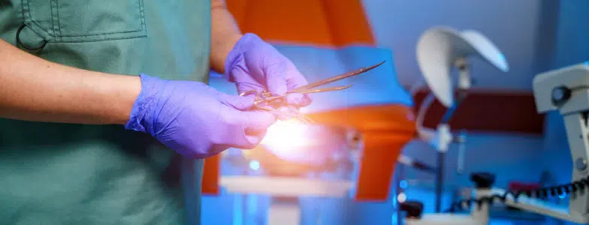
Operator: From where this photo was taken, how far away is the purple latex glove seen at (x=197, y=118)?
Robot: 81.2 cm
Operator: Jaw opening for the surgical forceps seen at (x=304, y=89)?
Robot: 4.9 cm
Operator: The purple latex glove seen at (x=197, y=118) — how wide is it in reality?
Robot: 9.9 cm
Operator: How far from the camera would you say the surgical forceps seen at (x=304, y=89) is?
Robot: 80.4 cm
